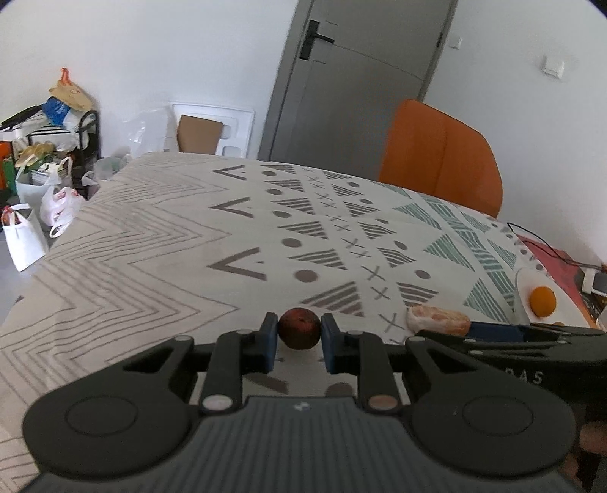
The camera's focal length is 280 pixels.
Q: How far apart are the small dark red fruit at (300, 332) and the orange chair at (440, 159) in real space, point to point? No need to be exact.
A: 761 millimetres.
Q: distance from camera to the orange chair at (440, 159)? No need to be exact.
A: 707 millimetres.
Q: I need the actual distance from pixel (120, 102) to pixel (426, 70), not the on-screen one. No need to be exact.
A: 1789 millimetres.
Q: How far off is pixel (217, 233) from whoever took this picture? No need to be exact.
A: 238 millimetres.
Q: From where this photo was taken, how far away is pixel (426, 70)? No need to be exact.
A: 1321 millimetres.
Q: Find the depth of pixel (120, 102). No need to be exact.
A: 1165 millimetres.
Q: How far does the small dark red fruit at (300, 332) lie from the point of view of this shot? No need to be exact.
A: 136 millimetres.
